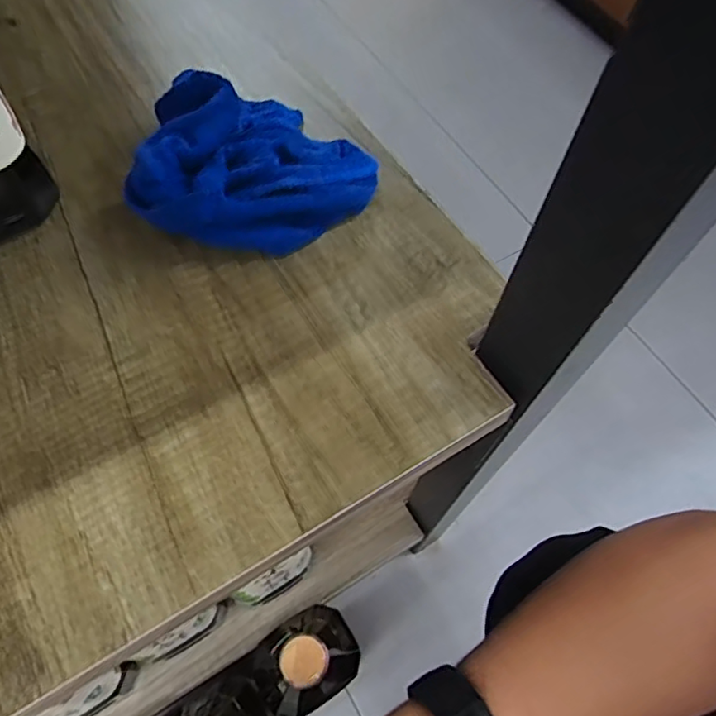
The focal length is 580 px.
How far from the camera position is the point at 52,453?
261mm

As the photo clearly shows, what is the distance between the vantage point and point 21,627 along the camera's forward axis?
0.23 metres

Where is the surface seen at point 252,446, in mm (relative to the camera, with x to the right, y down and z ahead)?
(-48, 40, 263)

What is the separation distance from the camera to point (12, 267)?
1.018ft

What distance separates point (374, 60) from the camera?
1161 millimetres

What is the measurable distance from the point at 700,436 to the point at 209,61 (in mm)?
733

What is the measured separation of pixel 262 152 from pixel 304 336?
0.321ft

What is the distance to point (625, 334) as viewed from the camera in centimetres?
84.4

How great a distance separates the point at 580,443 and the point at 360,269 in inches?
21.93

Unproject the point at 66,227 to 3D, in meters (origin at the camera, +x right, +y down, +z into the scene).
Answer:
(-0.163, -0.073, 0.323)

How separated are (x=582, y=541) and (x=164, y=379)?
0.30 meters

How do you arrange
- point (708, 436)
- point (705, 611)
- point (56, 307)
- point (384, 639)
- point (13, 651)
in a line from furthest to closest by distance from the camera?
point (708, 436) → point (384, 639) → point (56, 307) → point (705, 611) → point (13, 651)

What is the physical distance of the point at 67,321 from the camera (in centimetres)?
29.4

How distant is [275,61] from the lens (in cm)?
39.7

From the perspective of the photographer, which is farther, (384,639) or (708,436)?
(708,436)

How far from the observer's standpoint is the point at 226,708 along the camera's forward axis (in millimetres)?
438

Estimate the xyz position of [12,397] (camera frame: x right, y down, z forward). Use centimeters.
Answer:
(-16.5, 1.9, 27.5)

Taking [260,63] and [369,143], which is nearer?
[369,143]

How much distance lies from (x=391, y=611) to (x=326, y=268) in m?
0.48

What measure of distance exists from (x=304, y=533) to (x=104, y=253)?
7.40 inches

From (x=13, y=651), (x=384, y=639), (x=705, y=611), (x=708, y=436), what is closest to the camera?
(x=13, y=651)

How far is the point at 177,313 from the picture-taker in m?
0.30

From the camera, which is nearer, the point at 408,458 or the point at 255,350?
the point at 408,458
